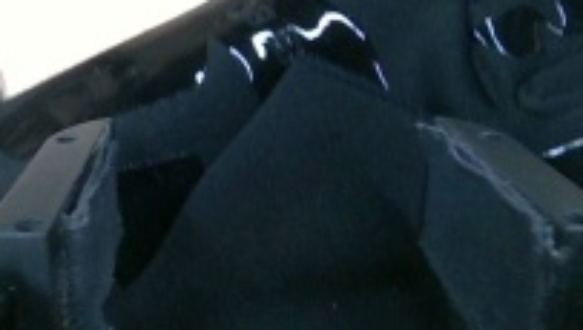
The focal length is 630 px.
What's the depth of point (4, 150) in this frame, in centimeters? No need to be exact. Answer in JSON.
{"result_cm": 11}

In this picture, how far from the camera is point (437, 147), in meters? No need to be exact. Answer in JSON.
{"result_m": 0.09}

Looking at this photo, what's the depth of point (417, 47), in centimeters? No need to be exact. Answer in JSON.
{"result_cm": 14}

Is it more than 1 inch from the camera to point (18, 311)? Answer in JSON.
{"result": true}

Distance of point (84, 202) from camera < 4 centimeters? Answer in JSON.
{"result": false}

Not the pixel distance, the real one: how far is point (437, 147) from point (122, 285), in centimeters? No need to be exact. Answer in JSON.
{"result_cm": 5}

